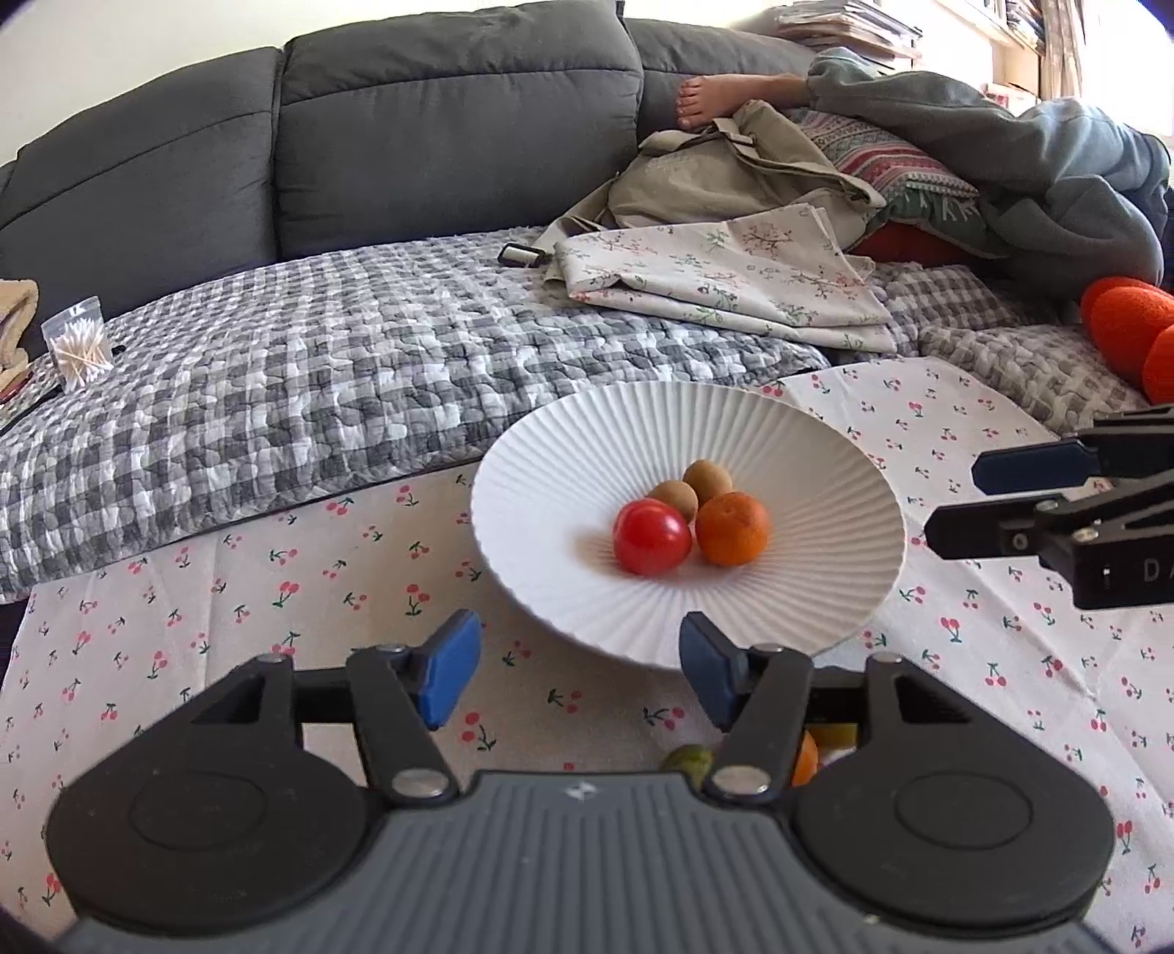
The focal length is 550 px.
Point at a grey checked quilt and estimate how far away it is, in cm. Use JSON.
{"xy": [283, 385], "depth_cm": 32.5}
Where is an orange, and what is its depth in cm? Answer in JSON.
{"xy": [731, 525], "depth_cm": 25.2}
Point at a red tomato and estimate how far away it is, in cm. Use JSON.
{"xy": [650, 534], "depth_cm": 24.9}
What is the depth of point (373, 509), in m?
0.308
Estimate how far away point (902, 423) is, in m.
0.369
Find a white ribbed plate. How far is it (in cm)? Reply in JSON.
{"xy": [556, 478], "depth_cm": 29.2}
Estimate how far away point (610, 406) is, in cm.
33.2
